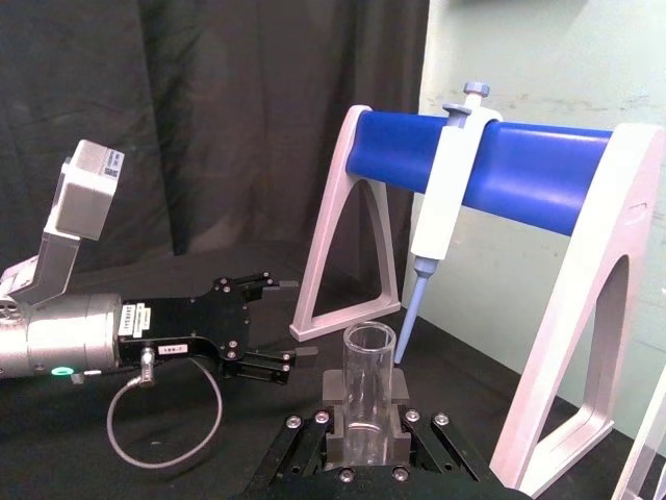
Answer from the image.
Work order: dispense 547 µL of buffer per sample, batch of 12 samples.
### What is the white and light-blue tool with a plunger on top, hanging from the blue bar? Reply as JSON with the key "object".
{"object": "pipette"}

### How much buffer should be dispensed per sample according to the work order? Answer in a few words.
547 µL

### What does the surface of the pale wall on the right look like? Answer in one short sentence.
The pale wall has scuffs and small marks on it.

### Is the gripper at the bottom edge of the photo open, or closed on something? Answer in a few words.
Closed on something

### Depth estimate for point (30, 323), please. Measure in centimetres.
27 cm

